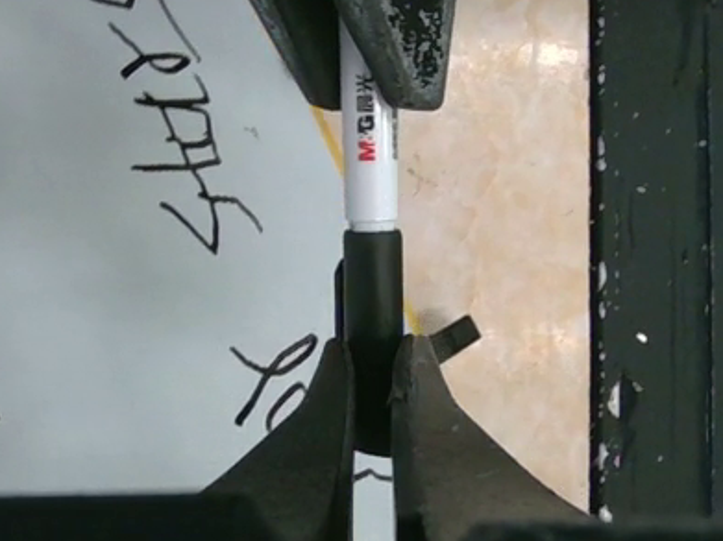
camera range to the spot at x=418, y=150 - 40 centimetres
closest to lens, the spot at x=254, y=65 or the spot at x=228, y=325 - the spot at x=228, y=325
the spot at x=540, y=239 to the spot at x=418, y=150 straight line - 8 centimetres
nearer the camera, the spot at x=337, y=23 or the spot at x=685, y=172 - the spot at x=337, y=23
viewer distance to the spot at x=540, y=239 - 41 centimetres
camera depth of the spot at x=294, y=102 - 35 centimetres
distance between the spot at x=254, y=65 and the spot at x=337, y=23 - 21 centimetres
